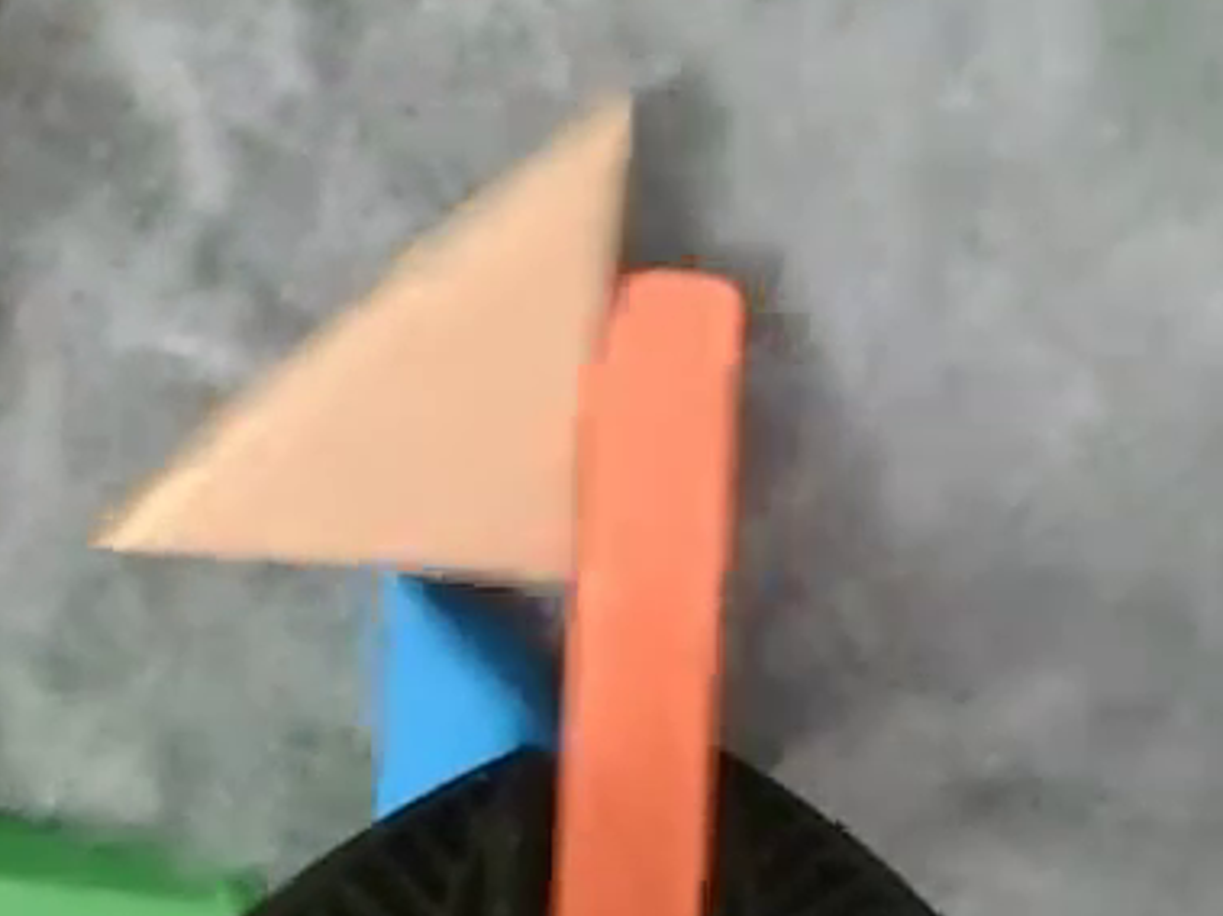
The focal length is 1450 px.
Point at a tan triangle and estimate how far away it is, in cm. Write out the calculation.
Position in the image: (404, 411)
Opposite edges: (352, 308), (569, 559)
Size in pixels = sqrt((569 - 352)^2 + (559 - 308)^2) = 332 px
True size ≈ 2.4 cm
Depth = focal length * true size / size in pixels = 1450 * 2.4 / 332 = 10.5 cm
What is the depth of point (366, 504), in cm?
10.3
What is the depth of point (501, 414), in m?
0.101
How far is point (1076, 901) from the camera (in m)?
0.128
